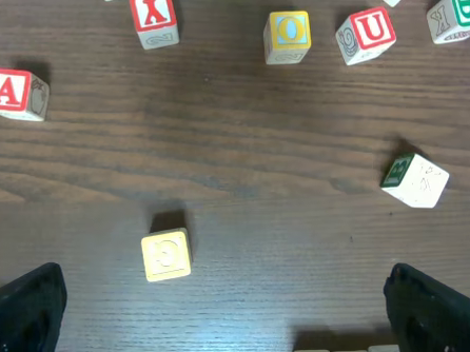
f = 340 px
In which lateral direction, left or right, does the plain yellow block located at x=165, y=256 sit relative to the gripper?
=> left
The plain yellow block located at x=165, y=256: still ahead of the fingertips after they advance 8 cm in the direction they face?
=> yes
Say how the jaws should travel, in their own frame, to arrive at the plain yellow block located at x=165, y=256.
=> left by 3.9 cm, down by 8.9 cm, forward by 11.2 cm
